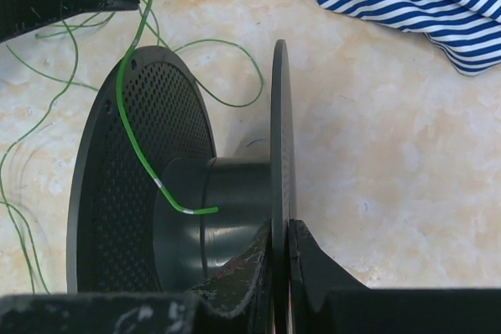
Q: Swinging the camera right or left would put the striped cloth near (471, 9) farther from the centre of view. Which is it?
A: left
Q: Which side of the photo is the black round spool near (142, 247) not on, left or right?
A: right
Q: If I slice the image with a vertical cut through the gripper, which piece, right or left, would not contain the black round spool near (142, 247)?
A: right
